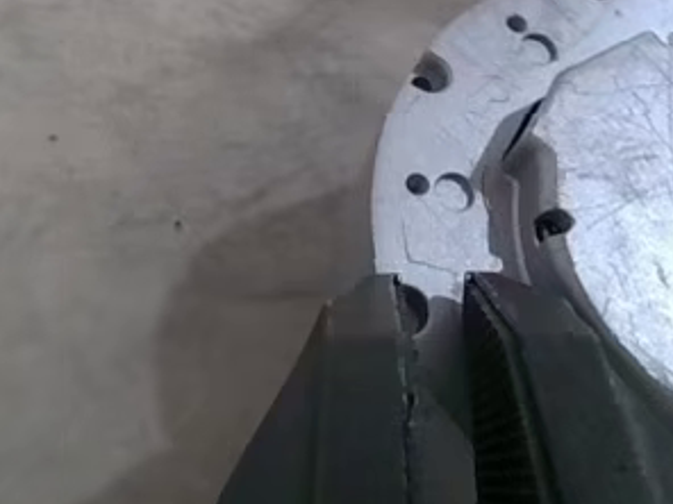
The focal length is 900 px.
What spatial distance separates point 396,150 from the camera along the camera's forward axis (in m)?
0.11

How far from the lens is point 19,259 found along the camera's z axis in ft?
0.44

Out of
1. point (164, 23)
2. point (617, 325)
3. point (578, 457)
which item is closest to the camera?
point (578, 457)

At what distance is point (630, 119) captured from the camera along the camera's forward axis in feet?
0.39

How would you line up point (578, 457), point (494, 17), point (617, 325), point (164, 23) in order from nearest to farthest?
point (578, 457) → point (617, 325) → point (494, 17) → point (164, 23)

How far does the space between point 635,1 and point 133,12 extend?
96 millimetres

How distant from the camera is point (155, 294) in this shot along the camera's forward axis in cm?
13.6

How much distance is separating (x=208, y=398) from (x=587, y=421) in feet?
0.23

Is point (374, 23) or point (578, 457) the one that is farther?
point (374, 23)

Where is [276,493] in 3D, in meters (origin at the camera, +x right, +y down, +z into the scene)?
(-0.004, 0.018, 0.066)

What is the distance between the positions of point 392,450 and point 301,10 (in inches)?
5.74

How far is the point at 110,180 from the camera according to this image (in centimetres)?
14.9

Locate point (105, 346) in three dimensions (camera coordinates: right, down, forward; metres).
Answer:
(-0.032, 0.013, 0.128)

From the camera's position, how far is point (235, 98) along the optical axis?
170 mm

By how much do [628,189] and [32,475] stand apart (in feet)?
0.27

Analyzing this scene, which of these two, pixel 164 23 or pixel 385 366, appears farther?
pixel 164 23

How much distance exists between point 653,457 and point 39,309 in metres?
0.09

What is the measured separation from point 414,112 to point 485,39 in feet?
0.07

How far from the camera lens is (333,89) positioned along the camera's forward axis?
0.18 meters

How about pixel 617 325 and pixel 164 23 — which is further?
pixel 164 23

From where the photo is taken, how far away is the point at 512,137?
0.387ft

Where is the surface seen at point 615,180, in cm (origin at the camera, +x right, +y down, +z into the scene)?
(3.5, -0.9, 11.2)

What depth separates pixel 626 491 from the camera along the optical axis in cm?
6.3
